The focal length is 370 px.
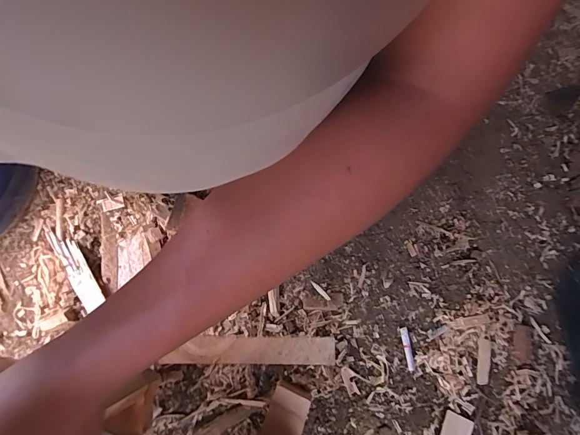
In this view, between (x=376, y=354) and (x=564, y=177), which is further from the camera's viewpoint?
(x=564, y=177)

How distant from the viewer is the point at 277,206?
17.1cm

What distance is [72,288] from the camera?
0.444 metres

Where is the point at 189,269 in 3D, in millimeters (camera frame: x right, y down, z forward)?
(-48, 25, 175)

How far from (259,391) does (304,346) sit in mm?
71

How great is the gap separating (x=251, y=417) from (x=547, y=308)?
36.0 centimetres

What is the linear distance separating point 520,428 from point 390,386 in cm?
13.5

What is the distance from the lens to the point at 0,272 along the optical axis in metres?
0.460

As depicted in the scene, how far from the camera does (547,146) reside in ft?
1.615

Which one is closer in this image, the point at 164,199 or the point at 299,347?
the point at 299,347

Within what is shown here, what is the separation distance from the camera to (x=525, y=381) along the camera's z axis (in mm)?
403

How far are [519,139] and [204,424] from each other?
0.524m

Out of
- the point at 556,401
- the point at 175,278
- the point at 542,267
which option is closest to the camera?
the point at 175,278

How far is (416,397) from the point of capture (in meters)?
0.413

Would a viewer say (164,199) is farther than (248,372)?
Yes

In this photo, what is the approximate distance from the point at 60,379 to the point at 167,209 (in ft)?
1.025

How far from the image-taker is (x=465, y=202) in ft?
1.523

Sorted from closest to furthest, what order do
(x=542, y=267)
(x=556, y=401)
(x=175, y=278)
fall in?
(x=175, y=278) < (x=556, y=401) < (x=542, y=267)

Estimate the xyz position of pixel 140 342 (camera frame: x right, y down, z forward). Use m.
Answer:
(-0.071, 0.060, 0.176)

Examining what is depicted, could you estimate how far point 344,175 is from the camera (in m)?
0.165

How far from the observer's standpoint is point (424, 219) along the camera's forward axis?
1.526 ft

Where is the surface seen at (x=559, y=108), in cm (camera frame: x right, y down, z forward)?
(38.2, -15.5, 52.5)

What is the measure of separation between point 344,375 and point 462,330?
0.146m
